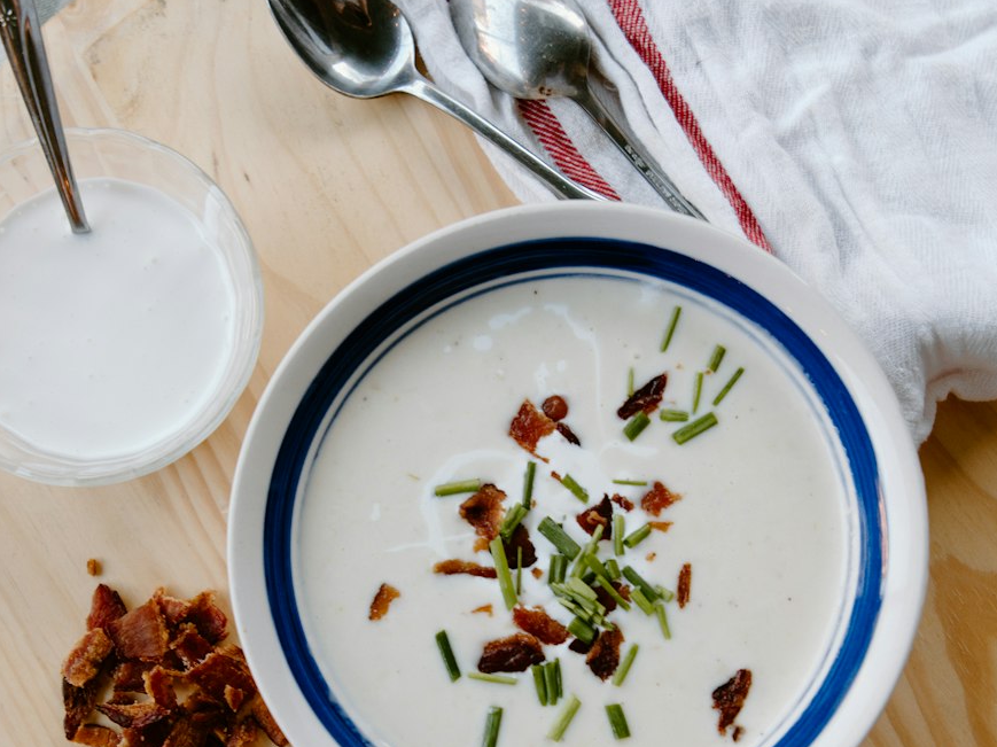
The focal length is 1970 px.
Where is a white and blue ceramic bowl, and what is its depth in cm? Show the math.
Location: (864, 503)
Endpoints: (234, 498), (926, 581)
Span in the image = √((926 − 234)² + (581 − 498)²) = 697 px
True span ≈ 18.4 cm
Distance from the camera = focal length × true span / span in the image = 1970 × 18.4 / 697 = 52.0 cm
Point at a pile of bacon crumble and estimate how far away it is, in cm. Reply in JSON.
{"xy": [161, 702], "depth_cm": 55.9}
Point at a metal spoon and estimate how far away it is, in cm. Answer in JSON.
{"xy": [20, 34], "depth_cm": 50.7}
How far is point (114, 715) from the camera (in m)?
0.562
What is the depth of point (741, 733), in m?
0.521
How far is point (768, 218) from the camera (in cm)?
55.1
